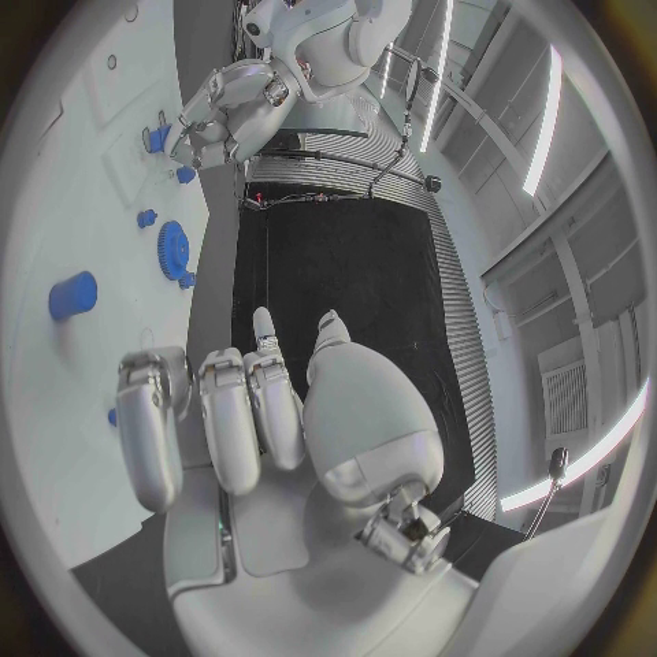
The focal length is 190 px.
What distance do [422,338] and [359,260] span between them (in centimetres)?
57.3

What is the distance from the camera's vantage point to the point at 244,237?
88.1 centimetres

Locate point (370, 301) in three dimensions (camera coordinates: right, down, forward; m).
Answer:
(0.273, -0.122, 1.028)

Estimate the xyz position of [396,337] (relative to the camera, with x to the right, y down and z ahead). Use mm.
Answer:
(436, 42, 1038)

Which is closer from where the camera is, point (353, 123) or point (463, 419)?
point (353, 123)

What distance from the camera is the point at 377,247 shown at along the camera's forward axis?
43.93 inches

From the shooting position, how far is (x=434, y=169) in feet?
6.045

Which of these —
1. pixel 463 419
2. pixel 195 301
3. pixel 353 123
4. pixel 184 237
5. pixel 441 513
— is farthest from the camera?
pixel 463 419

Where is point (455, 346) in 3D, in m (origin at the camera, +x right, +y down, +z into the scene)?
(1.009, 0.113, 1.188)

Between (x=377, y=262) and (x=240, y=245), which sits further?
(x=377, y=262)

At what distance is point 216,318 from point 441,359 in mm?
1307

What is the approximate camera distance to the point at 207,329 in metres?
0.332

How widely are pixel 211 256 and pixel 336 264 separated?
0.746 meters

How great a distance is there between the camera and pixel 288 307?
89.1cm

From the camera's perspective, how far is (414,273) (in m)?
1.180

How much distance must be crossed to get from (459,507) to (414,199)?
205.0 centimetres

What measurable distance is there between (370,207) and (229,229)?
3.364 ft

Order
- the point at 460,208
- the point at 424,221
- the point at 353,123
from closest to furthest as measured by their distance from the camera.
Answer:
the point at 353,123, the point at 424,221, the point at 460,208

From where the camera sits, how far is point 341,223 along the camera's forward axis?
1.066 m

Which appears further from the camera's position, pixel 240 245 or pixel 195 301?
pixel 240 245

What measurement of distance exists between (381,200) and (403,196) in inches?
13.50

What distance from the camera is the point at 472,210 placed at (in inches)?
72.99

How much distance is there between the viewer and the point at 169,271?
0.173 meters
